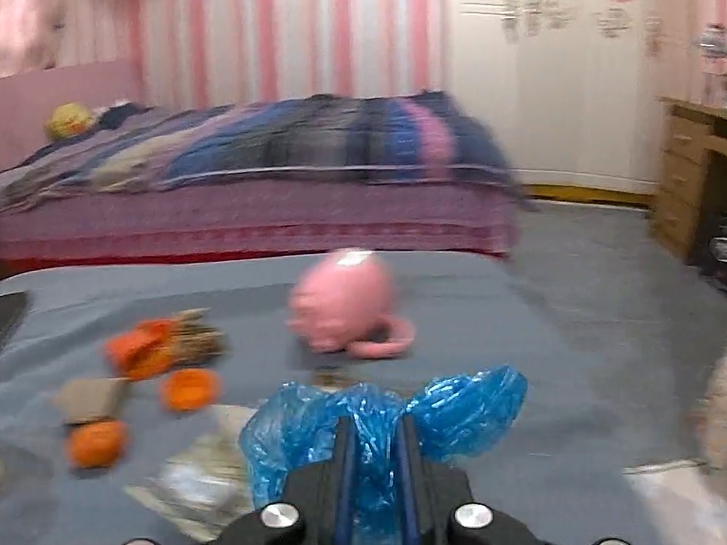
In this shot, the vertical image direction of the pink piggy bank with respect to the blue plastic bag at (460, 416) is up.
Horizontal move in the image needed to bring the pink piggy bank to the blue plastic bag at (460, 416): right.
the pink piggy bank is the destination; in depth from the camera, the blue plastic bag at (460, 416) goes farther
